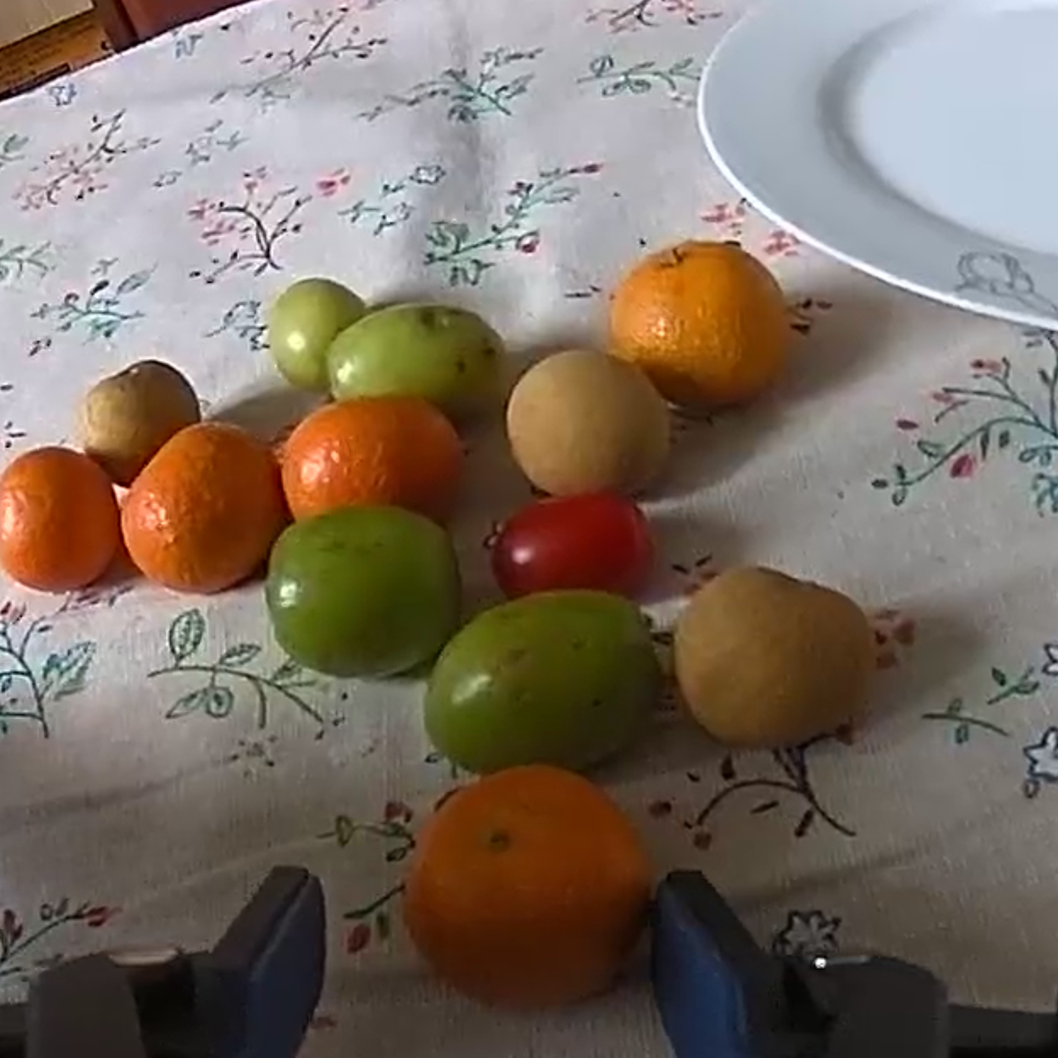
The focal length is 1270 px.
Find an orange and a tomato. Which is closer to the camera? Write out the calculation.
Orange: at (531, 874), depth ≈ 15.6 cm
Tomato: at (568, 538), depth ≈ 20.6 cm
Comparison: 15.6 < 20.6
Closer to the camera: orange
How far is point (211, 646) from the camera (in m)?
0.231
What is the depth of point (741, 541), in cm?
21.5
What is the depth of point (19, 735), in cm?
23.1
